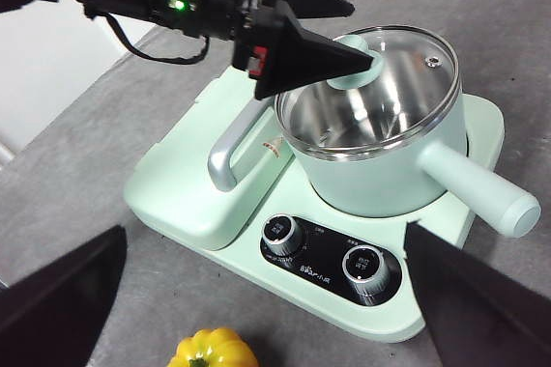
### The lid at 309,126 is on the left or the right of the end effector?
right

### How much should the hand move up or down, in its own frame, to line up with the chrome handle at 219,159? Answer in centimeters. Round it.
10 down

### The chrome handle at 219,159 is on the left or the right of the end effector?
left

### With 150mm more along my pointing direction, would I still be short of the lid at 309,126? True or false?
True.

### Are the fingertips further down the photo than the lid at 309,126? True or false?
True.

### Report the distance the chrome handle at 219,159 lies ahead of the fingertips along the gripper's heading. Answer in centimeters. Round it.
28

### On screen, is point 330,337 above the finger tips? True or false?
False.

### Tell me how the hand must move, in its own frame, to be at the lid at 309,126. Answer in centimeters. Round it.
4 right, 7 down and 28 forward

